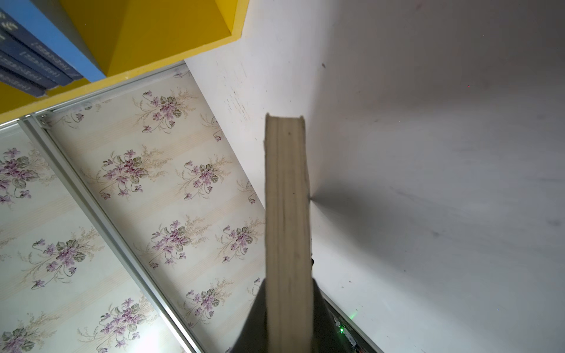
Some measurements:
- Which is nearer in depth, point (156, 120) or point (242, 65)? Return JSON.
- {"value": "point (242, 65)"}
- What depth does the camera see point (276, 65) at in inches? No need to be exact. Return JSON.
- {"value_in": 7}
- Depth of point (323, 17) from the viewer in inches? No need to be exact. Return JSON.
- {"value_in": 5}
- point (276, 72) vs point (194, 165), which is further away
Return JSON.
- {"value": "point (194, 165)"}
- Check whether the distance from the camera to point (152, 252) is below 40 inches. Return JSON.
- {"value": true}
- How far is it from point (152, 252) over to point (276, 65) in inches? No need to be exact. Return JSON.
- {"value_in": 25}
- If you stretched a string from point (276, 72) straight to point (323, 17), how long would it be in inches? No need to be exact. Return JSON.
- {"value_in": 3}
